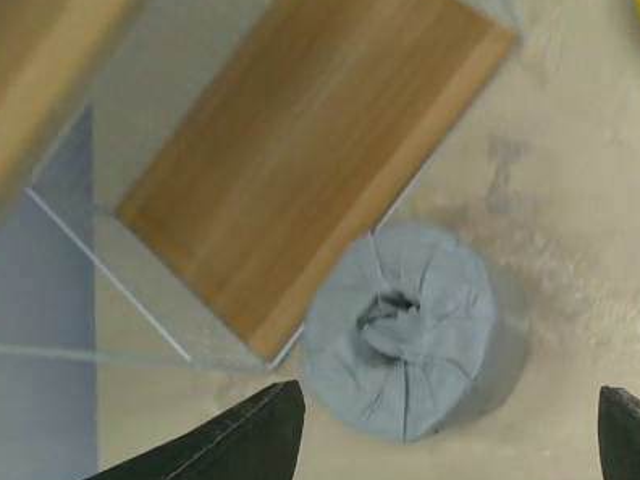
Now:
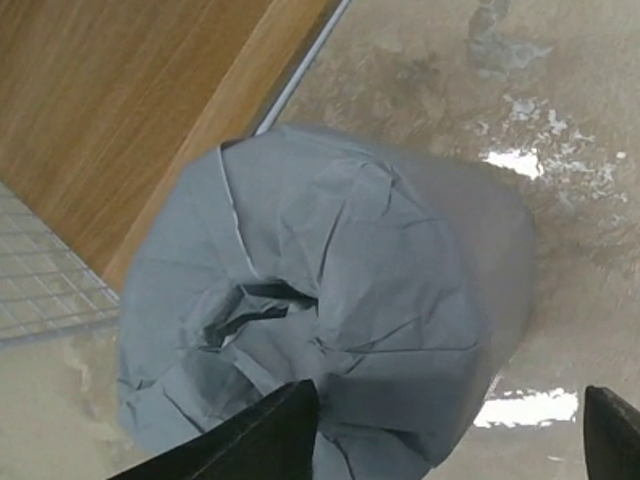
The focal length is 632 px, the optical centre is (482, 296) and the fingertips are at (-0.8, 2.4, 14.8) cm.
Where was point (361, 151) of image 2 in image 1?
[442, 230]
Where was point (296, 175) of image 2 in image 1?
[410, 240]
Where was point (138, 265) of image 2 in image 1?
[320, 291]
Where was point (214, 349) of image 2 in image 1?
[359, 331]
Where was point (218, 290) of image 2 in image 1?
[366, 298]
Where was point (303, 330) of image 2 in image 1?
[407, 317]
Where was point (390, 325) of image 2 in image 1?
[454, 306]
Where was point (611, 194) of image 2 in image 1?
[573, 280]
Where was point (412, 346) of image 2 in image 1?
[464, 317]
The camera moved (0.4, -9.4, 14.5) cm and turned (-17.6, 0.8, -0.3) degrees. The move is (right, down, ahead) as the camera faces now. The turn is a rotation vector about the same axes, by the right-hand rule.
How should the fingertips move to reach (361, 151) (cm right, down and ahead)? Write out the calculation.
Same point in image 1: (442, 230)
Lens distortion: small
Without the rotation = (442, 230) rotated by (17.6, -0.8, 0.3) degrees = (430, 20)
Parallax in y = 20 - 151 = -131 px
Pixels from centre = 20 - 296 = -276 px
Depth = (focal length * move down - pixels from centre * move ahead) / parallax = (632 * (-9.4) - (-276) * 14.5) / (-131) = (-5940.8 - (-4002)) / (-131) = -1938.8 / (-131) = 14.8 cm
Right of the camera = (x - centre x) * depth / focal length = (361 - 482) * 14.8 / 632 = -2.8 cm
Down from the camera = (y - centre y) * depth / focal length = (151 - 296) * 14.8 / 632 = -3.4 cm
Offset = (right, down, depth) - fingertips = (-2.8, -3.4, 14.8) - (-0.8, 2.4, 14.8) = (-2.0, -5.8, 0.0) cm
Is that point where the fingertips would close? no
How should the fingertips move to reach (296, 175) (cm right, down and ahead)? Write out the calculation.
Same point in image 1: (410, 240)
Lens distortion: small
Without the rotation = (410, 240) rotated by (17.6, -0.8, 0.3) degrees = (396, 31)
Parallax in y = 31 - 175 = -144 px
Pixels from centre = 31 - 296 = -265 px
Depth = (focal length * move down - pixels from centre * move ahead) / parallax = (632 * (-9.4) - (-265) * 14.5) / (-144) = (-5940.8 - (-3842.5)) / (-144) = -2098.3 / (-144) = 14.6 cm
Right of the camera = (x - centre x) * depth / focal length = (296 - 482) * 14.6 / 632 = -4.3 cm
Down from the camera = (y - centre y) * depth / focal length = (175 - 296) * 14.6 / 632 = -2.8 cm
Offset = (right, down, depth) - fingertips = (-4.3, -2.8, 14.6) - (-0.8, 2.4, 14.8) = (-3.5, -5.2, -0.2) cm
Is that point where the fingertips would close? no
